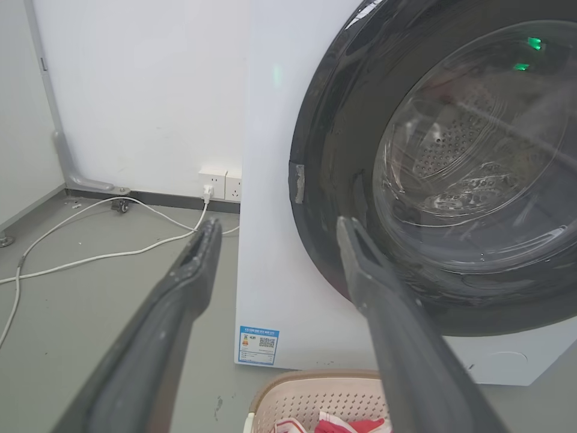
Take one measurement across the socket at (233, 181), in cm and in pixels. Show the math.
Actual size ≈ 11.5 cm
Edge pixels: (233, 170), (233, 201)
Size in the image = 201 - 170 = 31 px
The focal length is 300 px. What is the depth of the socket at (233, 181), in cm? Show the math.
Depth = focal length · actual size / size in the image = 300 · 11.5 / 31 = 111.3 cm
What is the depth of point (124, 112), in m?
0.963
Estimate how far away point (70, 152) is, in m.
1.035
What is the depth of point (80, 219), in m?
1.025
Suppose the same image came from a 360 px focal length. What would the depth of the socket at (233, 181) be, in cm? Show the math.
Depth = focal length · actual size / size in the image = 360 · 11.5 / 31 = 133.5 cm
